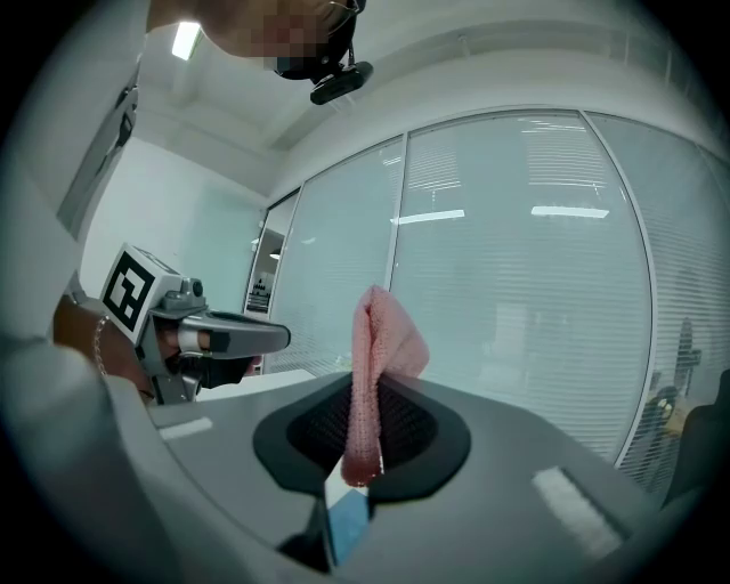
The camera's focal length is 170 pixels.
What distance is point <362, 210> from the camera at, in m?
0.995 metres

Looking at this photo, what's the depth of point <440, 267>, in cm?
66.1 centimetres

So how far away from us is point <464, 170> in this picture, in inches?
25.8 inches

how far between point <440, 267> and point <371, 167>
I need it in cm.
87.3 centimetres

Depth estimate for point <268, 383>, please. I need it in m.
0.774 metres

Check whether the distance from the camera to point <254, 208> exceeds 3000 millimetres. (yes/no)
no

